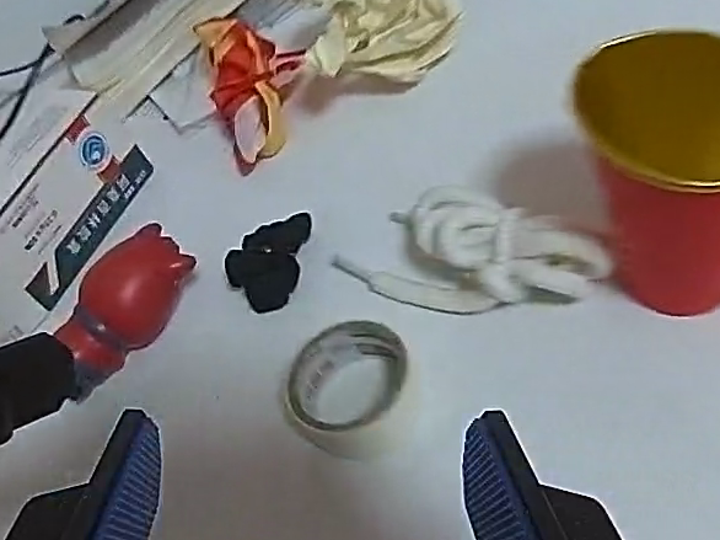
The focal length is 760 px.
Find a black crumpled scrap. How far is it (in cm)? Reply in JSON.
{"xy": [267, 263], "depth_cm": 32.2}
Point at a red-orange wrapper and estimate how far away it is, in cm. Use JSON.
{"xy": [254, 79], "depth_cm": 38.2}
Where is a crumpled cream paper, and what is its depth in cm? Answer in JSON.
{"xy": [393, 17], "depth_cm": 35.4}
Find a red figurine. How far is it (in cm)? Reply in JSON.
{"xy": [138, 300], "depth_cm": 32.0}
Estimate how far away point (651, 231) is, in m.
0.21
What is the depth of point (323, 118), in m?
0.39
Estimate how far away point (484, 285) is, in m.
0.29
